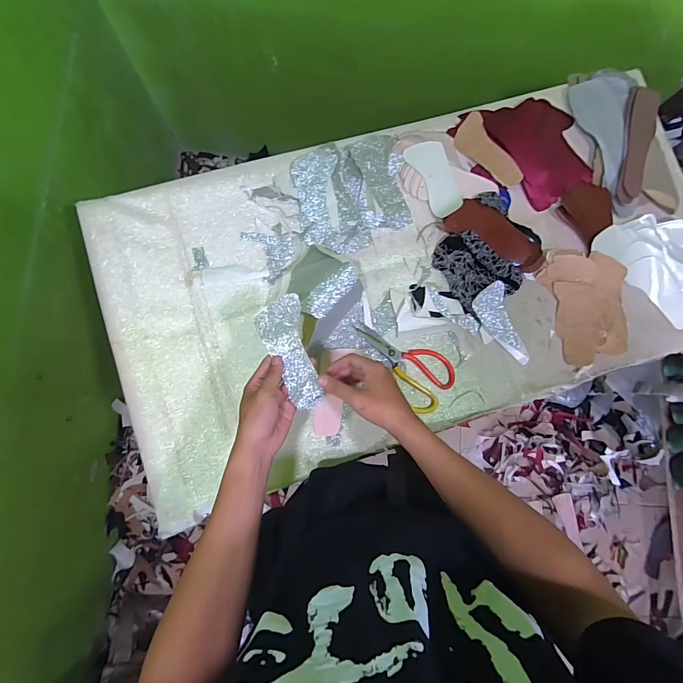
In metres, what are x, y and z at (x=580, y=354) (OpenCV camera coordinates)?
(0.464, 0.025, 0.715)

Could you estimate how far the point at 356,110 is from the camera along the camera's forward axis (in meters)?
1.185

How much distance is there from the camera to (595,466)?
146.0cm

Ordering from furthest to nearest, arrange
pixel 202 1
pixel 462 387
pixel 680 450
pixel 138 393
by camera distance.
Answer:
pixel 680 450, pixel 202 1, pixel 462 387, pixel 138 393

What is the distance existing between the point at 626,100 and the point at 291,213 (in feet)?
2.334

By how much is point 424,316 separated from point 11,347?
2.772 feet

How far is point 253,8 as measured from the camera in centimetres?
91.4

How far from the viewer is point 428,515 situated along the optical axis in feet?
1.397

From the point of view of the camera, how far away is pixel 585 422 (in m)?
1.485

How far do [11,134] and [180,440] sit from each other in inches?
25.63

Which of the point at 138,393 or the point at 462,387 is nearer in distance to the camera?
the point at 138,393

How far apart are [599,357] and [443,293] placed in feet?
1.054

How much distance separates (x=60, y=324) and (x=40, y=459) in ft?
1.072

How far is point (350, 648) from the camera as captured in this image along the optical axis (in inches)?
10.20

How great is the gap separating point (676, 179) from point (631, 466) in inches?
47.92

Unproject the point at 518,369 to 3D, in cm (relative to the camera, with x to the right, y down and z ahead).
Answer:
(34.6, 5.5, 72.0)

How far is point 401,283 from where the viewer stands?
71.8cm

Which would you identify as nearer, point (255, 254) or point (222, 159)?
point (255, 254)

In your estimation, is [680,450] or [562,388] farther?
[680,450]

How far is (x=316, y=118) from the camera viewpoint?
1.263 meters

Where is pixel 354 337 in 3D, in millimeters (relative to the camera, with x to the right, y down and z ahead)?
(24, -8, 692)

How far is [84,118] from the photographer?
0.906 meters

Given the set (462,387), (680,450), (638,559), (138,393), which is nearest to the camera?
(138,393)
